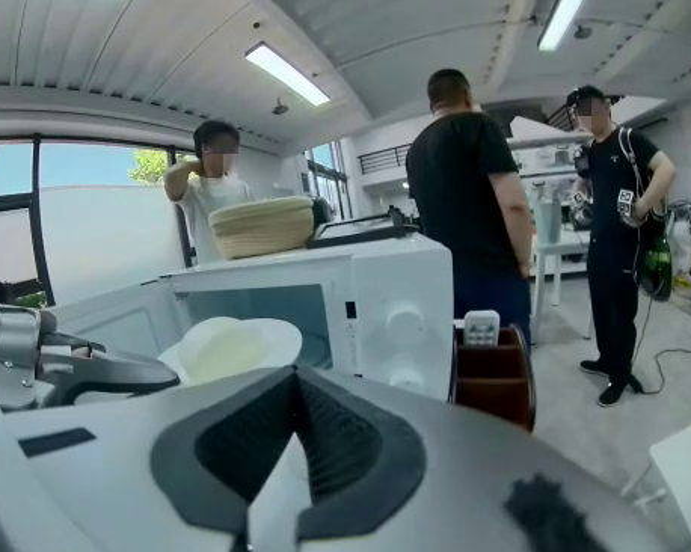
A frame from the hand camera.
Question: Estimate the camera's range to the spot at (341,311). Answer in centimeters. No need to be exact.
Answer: approximately 27 centimeters

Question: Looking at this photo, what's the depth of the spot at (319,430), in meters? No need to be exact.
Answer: approximately 0.09 meters

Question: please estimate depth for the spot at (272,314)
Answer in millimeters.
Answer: approximately 547 millimeters

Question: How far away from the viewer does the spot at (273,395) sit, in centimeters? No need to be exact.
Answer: approximately 9 centimeters

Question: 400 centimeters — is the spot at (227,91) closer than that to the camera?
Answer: yes

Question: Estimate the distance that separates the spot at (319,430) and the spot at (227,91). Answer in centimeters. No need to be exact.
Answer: approximately 310 centimeters

